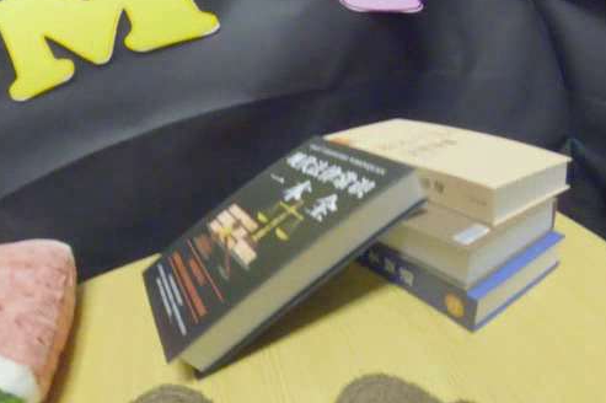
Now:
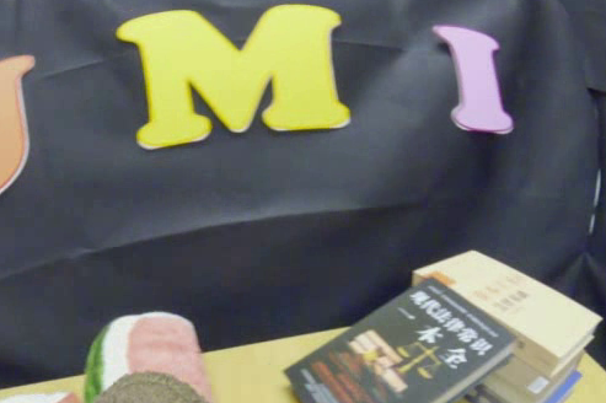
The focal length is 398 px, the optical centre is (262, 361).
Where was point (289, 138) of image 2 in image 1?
[157, 55]
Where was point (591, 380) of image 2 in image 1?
[582, 246]
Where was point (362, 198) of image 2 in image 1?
[252, 92]
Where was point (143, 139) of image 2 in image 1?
[15, 94]
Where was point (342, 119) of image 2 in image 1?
[211, 26]
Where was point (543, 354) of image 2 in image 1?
[473, 191]
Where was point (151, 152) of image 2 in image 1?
[25, 103]
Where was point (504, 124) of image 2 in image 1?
[410, 4]
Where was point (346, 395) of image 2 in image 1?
[190, 281]
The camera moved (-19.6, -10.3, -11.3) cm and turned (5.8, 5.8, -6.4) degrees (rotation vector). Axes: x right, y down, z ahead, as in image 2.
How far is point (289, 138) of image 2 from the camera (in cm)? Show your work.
Match in image 1: (157, 55)
Lens distortion: too large to triangulate
Estimated depth ≈ 55.8 cm
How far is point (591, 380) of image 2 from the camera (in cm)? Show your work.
Match in image 1: (582, 246)
Lens distortion: too large to triangulate
Estimated depth ≈ 50.2 cm
